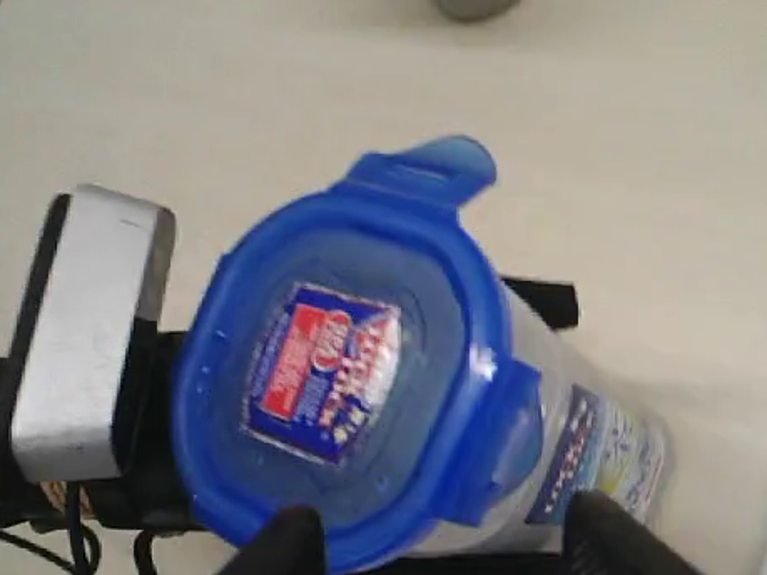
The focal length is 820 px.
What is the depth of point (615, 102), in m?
0.359
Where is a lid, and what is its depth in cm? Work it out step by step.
Position in the image: (350, 375)
Edges: (310, 196), (388, 558)
Apparent span = sqrt((388 - 310)^2 + (558 - 196)^2) = 370 px
Real span ≈ 7.6 cm
Distance from the camera = focal length * real span / apparent span = 820 * 7.6 / 370 = 16.8 cm
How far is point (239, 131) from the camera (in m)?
0.476
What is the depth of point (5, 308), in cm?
54.7
